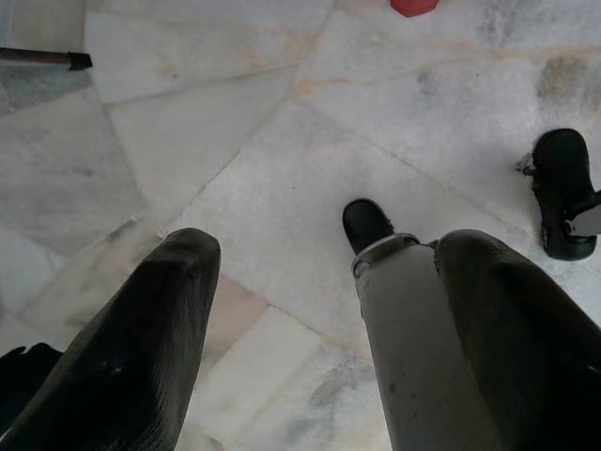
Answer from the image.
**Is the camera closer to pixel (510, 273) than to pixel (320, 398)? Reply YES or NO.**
YES

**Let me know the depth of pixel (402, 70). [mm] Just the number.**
585

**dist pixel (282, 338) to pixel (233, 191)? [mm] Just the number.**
272

